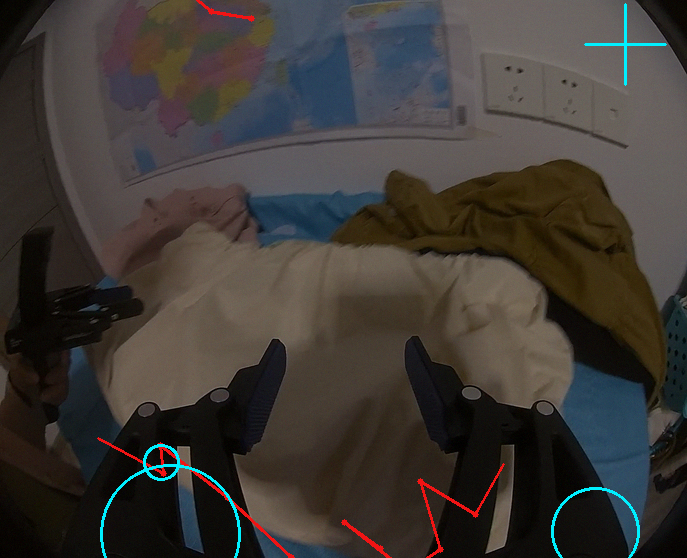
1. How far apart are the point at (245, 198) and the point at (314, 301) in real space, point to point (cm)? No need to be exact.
32 centimetres
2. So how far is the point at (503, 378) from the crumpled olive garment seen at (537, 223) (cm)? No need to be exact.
15 centimetres
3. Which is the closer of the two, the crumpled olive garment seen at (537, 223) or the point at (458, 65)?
the crumpled olive garment seen at (537, 223)
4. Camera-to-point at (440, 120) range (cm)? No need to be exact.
29 centimetres
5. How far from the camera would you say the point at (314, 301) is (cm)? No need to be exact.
22 centimetres
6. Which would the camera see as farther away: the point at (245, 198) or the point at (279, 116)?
the point at (245, 198)
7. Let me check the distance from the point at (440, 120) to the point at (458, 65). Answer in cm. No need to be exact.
9 centimetres
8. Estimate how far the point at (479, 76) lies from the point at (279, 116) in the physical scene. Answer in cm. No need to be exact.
30 centimetres
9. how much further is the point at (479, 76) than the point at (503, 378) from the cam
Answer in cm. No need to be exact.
9 centimetres
